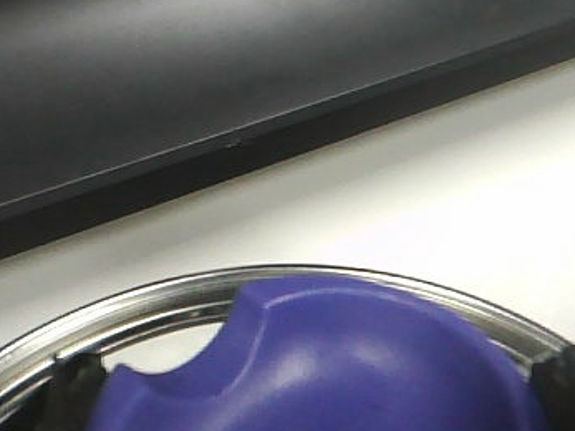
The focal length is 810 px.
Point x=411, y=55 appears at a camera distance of 37.5 cm.
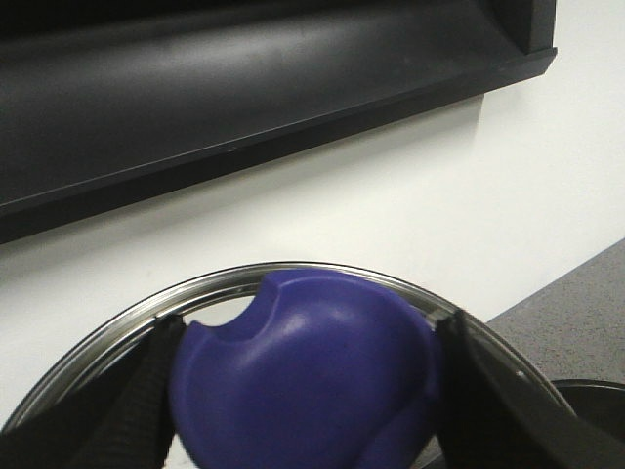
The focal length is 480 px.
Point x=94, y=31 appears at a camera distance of 28.6 cm.
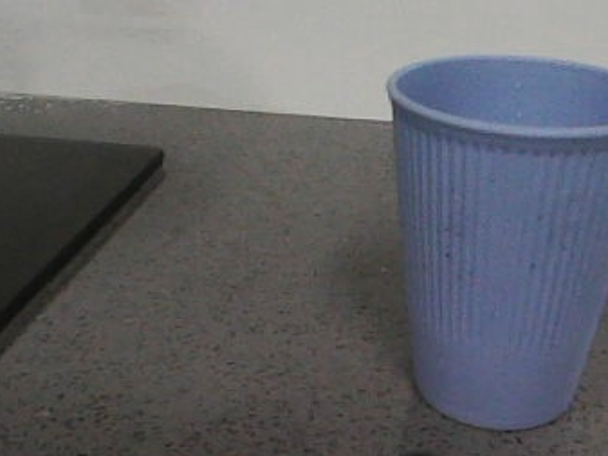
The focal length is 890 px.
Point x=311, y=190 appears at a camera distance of 47.6 cm.
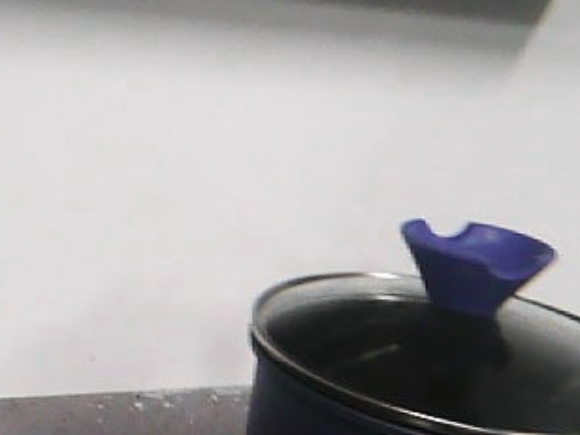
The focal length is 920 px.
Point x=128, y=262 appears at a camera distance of 61.7 cm.
